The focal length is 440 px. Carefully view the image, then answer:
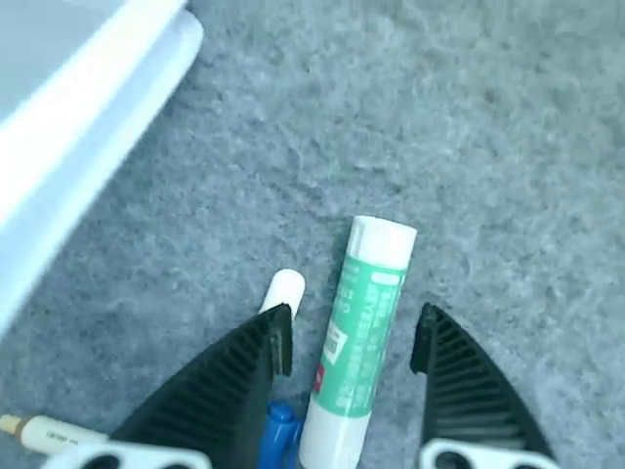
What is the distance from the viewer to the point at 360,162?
0.144 meters

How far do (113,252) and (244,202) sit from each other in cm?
4.8

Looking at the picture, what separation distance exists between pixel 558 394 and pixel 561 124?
9.0cm

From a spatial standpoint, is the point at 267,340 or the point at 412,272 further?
the point at 412,272

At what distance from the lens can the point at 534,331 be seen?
0.489ft

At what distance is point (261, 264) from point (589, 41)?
128mm

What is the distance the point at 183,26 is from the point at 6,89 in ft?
0.222

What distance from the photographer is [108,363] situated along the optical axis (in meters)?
0.154

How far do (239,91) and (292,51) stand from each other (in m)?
0.021

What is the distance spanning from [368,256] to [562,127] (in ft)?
0.251

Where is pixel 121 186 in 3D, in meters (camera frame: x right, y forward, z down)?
(-0.067, 0.148, -0.016)

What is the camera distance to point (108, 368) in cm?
15.4

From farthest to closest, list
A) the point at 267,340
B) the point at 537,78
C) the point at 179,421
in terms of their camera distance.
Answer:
the point at 537,78
the point at 267,340
the point at 179,421

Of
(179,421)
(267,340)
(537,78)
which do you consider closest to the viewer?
(179,421)

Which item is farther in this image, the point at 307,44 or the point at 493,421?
the point at 307,44

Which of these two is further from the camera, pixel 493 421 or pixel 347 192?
pixel 347 192

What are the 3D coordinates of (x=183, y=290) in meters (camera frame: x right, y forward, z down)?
(-0.048, 0.151, 0.019)

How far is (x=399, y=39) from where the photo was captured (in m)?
0.141

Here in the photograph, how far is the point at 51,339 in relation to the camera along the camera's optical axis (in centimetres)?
15.4

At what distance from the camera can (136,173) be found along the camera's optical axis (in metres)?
0.147

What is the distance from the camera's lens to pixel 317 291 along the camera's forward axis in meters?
0.149

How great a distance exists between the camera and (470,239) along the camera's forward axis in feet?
0.480

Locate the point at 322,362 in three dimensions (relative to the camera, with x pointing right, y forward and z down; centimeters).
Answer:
(0.0, 14.0, 4.1)
